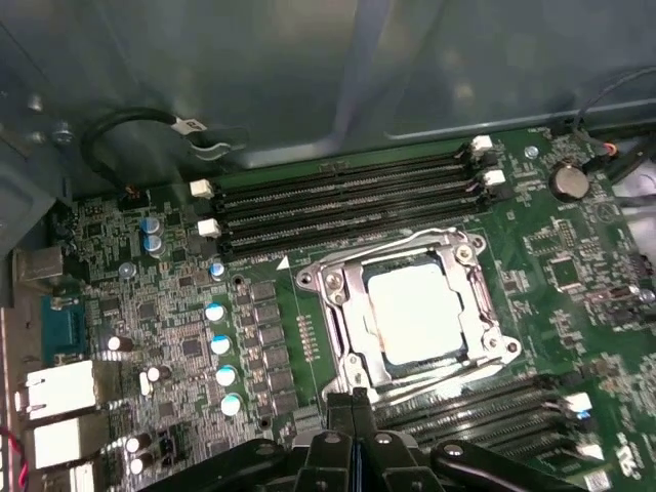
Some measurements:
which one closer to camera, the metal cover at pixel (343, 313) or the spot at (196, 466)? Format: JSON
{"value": "spot at (196, 466)"}
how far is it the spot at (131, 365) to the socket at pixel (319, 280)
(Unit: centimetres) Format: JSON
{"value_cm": 9.3}
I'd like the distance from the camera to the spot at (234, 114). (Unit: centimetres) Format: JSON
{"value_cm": 17.2}
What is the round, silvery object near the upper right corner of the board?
It looks like a coin cell battery.
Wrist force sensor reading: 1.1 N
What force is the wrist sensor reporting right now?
1.1 N
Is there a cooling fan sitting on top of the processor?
No, there is no fan on top of the processor.
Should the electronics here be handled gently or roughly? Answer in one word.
Gently
